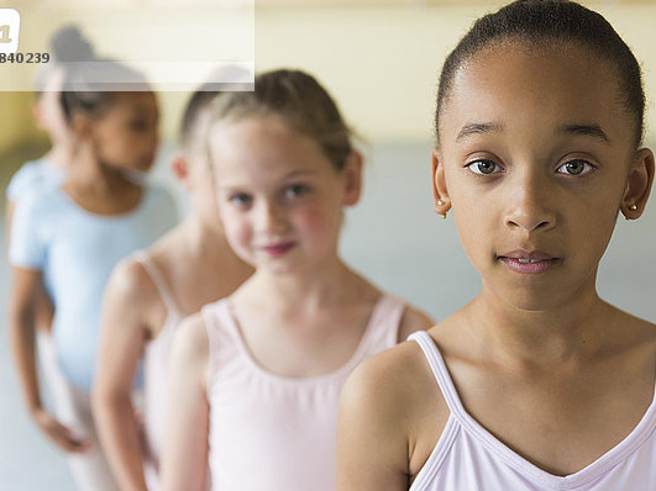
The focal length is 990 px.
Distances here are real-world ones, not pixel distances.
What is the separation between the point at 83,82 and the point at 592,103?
48.2 inches

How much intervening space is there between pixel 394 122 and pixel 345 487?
395cm

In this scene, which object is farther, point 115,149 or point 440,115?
point 115,149

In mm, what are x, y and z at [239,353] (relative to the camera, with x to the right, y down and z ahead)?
(-98, 119, 1083)

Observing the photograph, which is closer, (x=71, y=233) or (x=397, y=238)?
(x=71, y=233)

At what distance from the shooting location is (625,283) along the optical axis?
114 inches

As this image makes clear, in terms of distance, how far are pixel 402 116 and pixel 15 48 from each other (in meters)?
3.46

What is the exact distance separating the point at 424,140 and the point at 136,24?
4.77 ft

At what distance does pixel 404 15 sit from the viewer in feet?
14.8

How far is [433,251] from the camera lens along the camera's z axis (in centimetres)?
328

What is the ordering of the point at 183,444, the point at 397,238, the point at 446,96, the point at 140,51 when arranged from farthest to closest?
the point at 140,51
the point at 397,238
the point at 183,444
the point at 446,96

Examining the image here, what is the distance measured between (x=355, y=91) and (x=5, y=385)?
2564mm

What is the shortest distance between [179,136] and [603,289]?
178 centimetres

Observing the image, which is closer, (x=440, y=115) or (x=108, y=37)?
(x=440, y=115)

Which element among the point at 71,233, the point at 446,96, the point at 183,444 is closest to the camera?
the point at 446,96

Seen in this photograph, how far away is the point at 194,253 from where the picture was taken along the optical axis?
1349mm

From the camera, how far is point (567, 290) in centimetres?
72

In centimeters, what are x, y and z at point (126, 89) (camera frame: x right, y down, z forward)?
(-35, -27, 171)

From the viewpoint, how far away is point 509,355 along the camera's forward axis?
788 mm

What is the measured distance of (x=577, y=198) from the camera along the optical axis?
693mm

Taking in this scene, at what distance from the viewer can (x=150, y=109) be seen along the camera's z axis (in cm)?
170

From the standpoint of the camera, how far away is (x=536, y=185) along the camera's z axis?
2.24 ft

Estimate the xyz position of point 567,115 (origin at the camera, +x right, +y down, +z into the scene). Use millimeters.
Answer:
(167, -91, 687)
